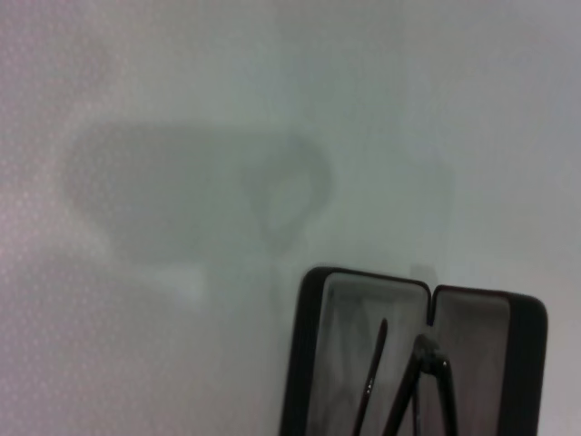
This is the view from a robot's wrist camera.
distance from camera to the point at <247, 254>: 20.8 cm
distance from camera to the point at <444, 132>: 27.5 cm
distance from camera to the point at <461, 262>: 28.4 cm
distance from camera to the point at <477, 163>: 29.2 cm
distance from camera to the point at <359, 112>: 24.0 cm
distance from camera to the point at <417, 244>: 26.4 cm
